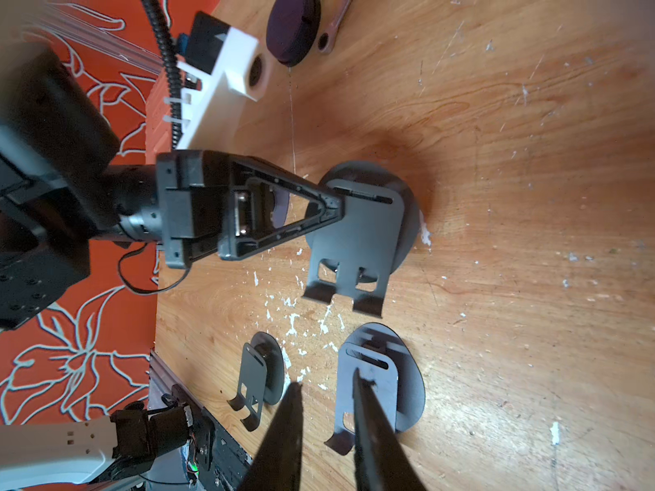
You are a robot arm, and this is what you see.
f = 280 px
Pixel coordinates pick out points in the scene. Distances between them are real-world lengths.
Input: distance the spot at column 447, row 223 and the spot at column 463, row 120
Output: 7 centimeters
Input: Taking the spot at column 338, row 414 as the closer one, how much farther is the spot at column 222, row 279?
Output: 21 centimeters
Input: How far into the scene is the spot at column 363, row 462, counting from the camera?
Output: 7 centimeters
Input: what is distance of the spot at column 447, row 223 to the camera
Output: 21 centimeters
